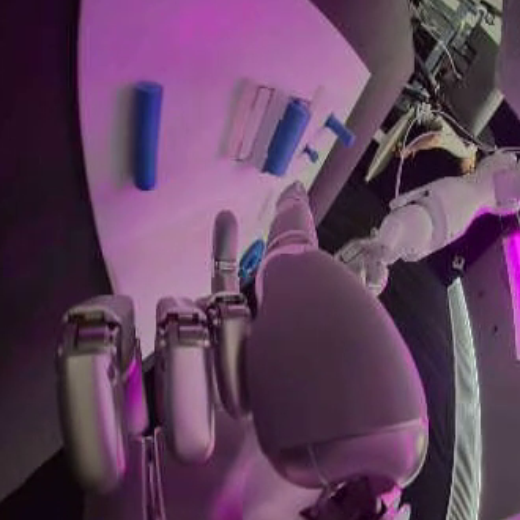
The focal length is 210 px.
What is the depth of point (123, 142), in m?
0.095
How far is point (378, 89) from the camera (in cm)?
34.4
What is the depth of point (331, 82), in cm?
20.9
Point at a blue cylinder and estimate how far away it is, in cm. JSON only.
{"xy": [148, 96], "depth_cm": 7.8}
